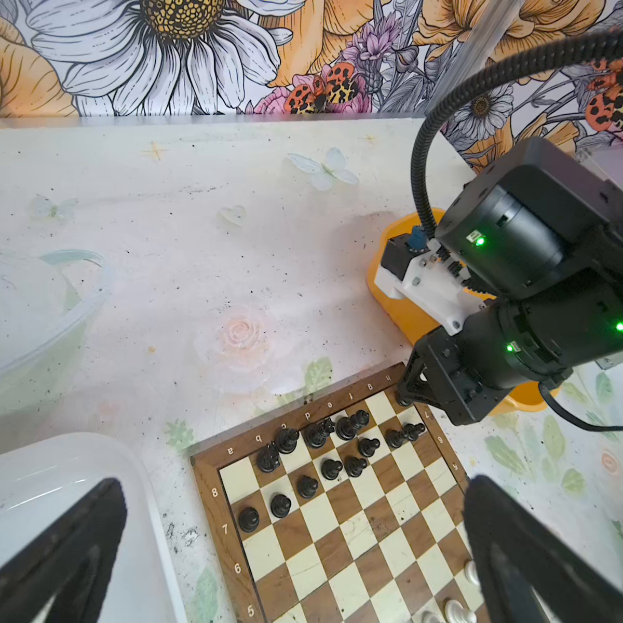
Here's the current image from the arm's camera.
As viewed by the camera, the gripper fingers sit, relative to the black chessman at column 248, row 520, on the right.
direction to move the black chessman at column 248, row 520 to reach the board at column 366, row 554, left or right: right
